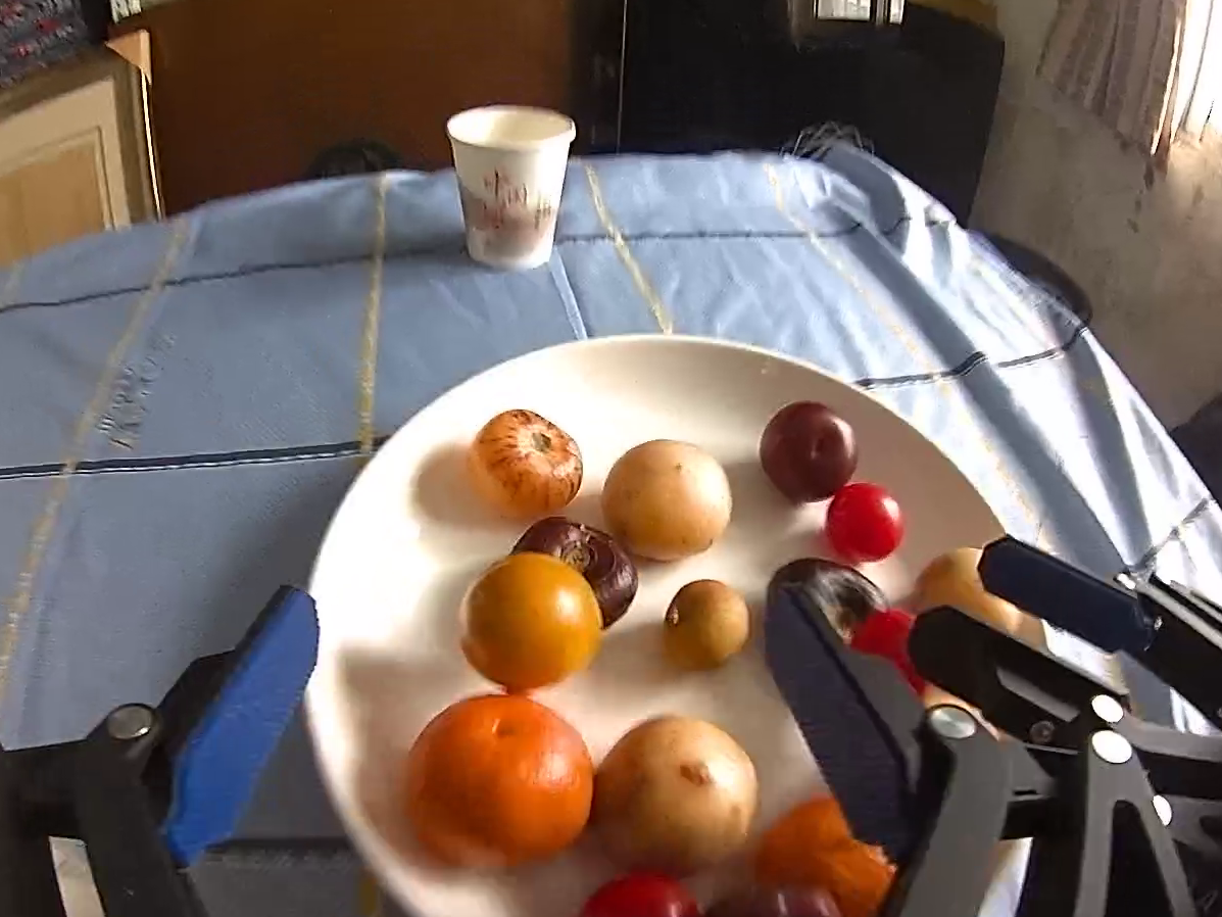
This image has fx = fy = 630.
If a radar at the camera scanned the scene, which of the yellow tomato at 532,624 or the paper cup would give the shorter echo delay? The yellow tomato.
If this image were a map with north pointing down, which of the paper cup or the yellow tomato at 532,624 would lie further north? The yellow tomato.
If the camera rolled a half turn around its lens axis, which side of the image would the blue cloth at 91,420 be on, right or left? Right.
